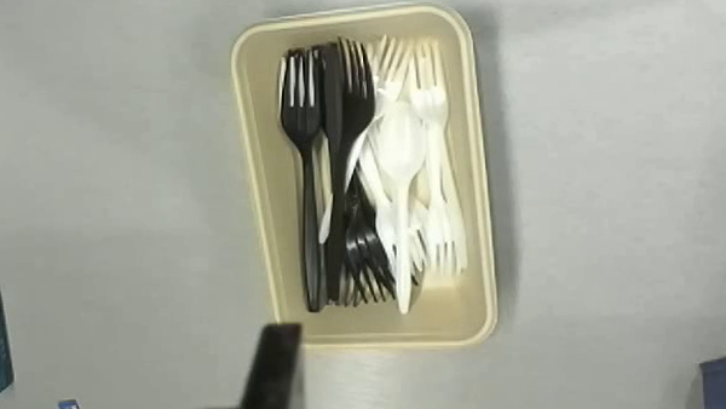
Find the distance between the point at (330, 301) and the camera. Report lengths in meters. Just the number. 0.630
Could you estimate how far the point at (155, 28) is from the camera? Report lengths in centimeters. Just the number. 62.5
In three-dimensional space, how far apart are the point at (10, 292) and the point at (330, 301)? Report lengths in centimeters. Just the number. 27.9
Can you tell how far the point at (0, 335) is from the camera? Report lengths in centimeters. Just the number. 73.2
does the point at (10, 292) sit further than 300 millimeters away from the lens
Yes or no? Yes
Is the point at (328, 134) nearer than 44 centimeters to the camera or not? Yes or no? No
